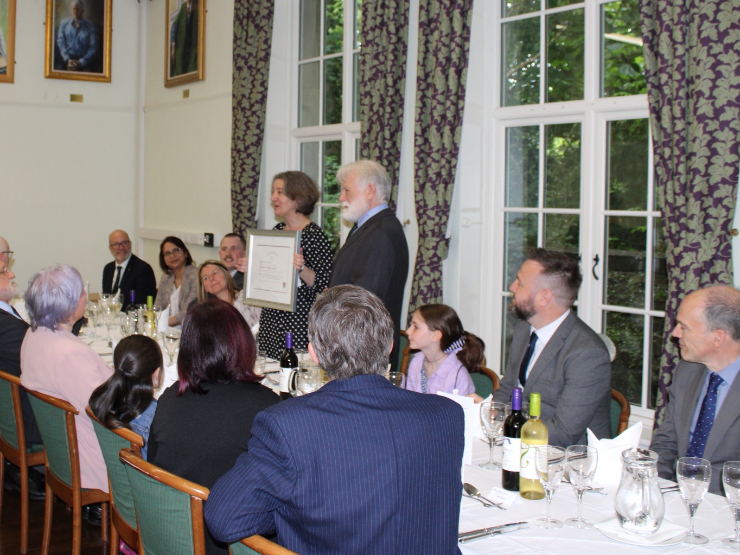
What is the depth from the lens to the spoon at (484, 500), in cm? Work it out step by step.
Edge pixels: (462, 486), (505, 508)
Real span across the view ≈ 15.6 cm
Span in pixels = √((505 - 462)² + (508 - 486)²) = 48 px
Focal length ≈ 780 px
Distance from the camera = focal length × real span / span in pixels = 780 × 15.6 / 48 = 253.5 cm
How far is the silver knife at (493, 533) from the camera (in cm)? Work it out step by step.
Edge pixels: (458, 538), (528, 523)
Real span across the view ≈ 20.5 cm
Span in pixels = √((528 - 458)² + (538 - 523)²) = 72 px
Distance from the camera = focal length × real span / span in pixels = 780 × 20.5 / 72 = 222.1 cm
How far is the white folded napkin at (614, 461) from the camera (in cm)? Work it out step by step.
Edge pixels: (641, 421), (593, 486)
Real span across the view ≈ 26.5 cm
Span in pixels = √((641 - 593)² + (486 - 421)²) = 81 px
Distance from the camera = focal length × real span / span in pixels = 780 × 26.5 / 81 = 255.2 cm
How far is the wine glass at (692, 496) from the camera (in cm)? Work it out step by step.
Edge pixels: (693, 457), (693, 544)
Real span across the view ≈ 24.1 cm
Span in pixels = 544 - 457 = 87 px
Distance from the camera = focal length × real span / span in pixels = 780 × 24.1 / 87 = 216.1 cm
